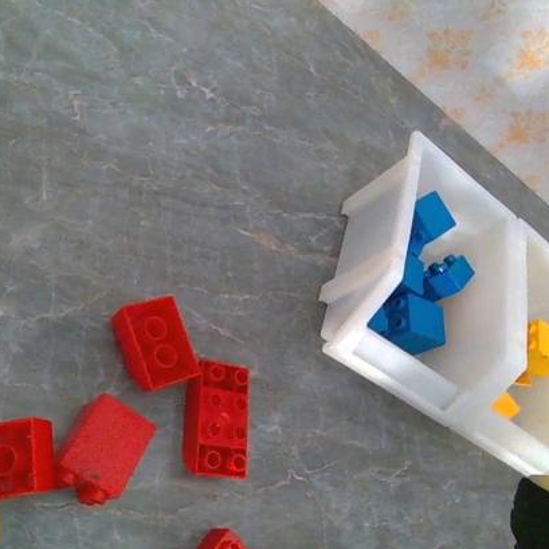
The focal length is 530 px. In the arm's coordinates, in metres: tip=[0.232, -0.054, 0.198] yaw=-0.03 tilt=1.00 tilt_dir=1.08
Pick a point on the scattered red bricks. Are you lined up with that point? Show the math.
Scattered red bricks: pixel (214, 416)
Going straight down, the gripper lands at: (22, 524)
Gap right in the image ≈ 0.089 m
Gap up in the image ≈ 0.056 m
Image right, in the arm's axes = (cos(yaw), sin(yaw)) = (cos(-0.03), sin(-0.03)) = (1.000, -0.030)
Image up, in the arm's axes = (-sin(yaw), cos(yaw)) = (0.030, 1.000)
Move = gap right · image right + gap up · image up = 0.089 · (1.000, -0.030) + 0.056 · (0.030, 1.000) = (0.091, 0.053) m
Goal = tip + move = (0.232, -0.054) + (0.091, 0.053) = (0.323, -0.001) m
Distance to move = √(0.091² + 0.053²) = 0.105 m
Lined up (within 0.02 m)? 0.105 ≥ 0.02, so no
